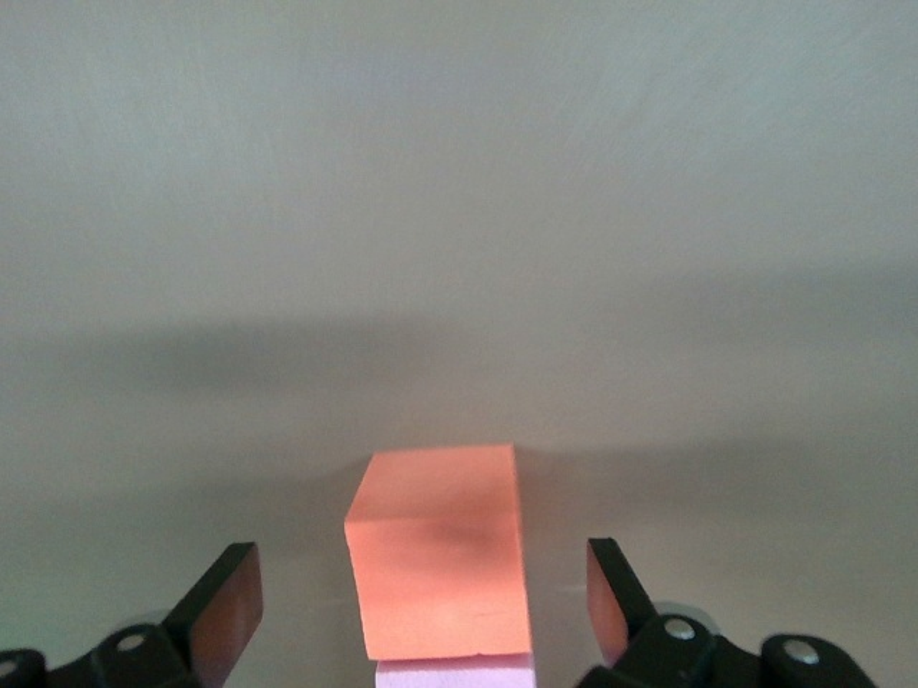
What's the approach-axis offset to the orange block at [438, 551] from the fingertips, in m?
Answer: 0.027m along the approach axis.
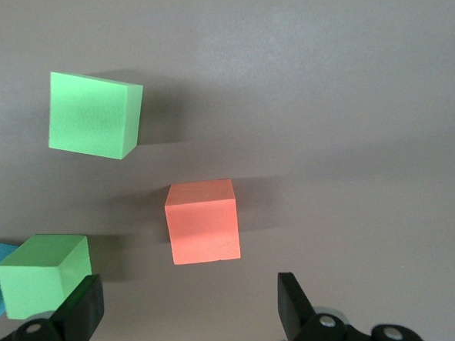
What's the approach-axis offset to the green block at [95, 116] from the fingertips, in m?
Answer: 0.083m along the approach axis.
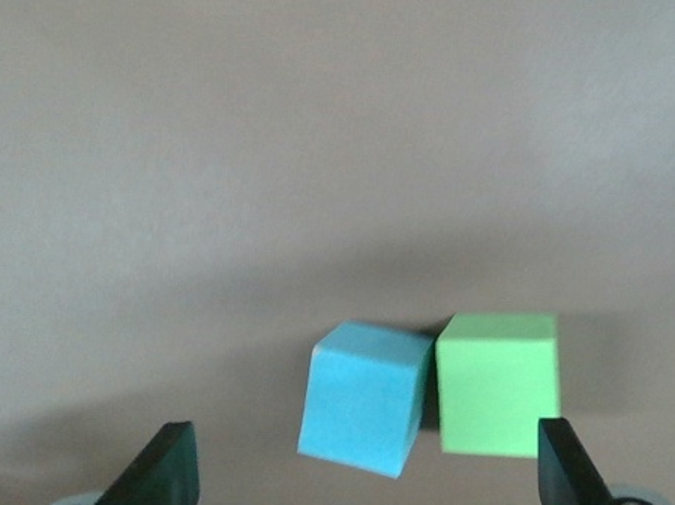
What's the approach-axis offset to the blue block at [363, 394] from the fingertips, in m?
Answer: 0.143m along the approach axis.
